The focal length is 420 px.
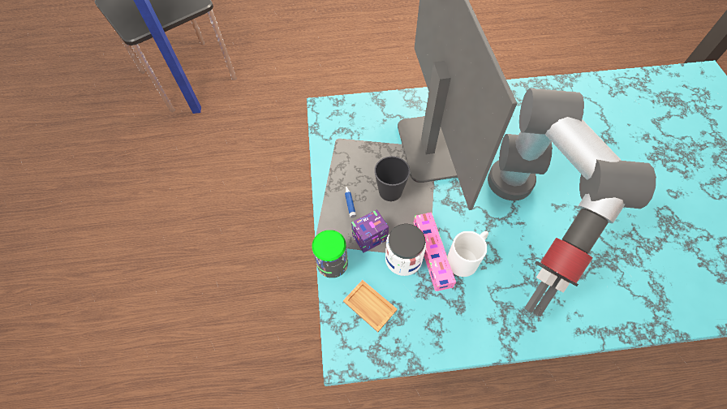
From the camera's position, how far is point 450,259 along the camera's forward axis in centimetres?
96.2

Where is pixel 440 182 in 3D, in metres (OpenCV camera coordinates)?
(0.203, -0.059, 1.118)

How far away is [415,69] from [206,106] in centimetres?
117.3

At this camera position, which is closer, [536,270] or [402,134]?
[536,270]

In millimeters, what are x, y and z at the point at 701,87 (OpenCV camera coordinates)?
(1023, -355, 1278)

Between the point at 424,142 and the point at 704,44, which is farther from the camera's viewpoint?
the point at 704,44

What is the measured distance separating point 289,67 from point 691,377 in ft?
7.677

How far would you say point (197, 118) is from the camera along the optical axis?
7.354 feet

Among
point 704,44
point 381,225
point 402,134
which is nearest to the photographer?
point 381,225

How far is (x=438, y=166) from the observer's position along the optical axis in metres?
1.131

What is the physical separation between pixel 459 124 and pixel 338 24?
6.471 ft

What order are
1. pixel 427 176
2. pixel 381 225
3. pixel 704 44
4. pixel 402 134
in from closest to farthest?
pixel 381 225
pixel 427 176
pixel 402 134
pixel 704 44

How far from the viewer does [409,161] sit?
114.1 cm

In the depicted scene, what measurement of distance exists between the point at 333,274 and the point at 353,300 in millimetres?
74

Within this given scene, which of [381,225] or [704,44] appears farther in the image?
[704,44]

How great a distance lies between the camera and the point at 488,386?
1560 mm

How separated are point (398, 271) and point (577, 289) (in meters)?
0.410

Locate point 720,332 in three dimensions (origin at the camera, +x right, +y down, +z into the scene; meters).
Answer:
(0.773, 0.276, 0.913)

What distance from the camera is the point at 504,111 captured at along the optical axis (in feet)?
2.247

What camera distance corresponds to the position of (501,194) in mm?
1075

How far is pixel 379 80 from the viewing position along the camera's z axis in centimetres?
236.3

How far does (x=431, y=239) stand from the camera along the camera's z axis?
992 millimetres

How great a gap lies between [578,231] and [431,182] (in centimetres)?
40.4
